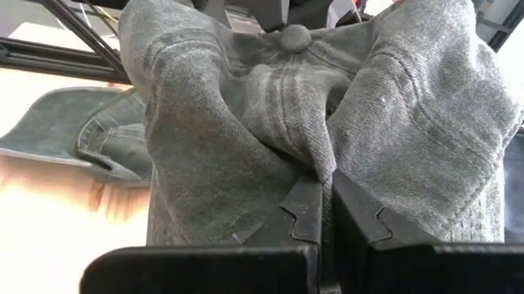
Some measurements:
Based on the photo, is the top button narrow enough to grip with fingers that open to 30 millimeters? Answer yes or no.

Yes

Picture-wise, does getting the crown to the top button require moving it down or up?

Up

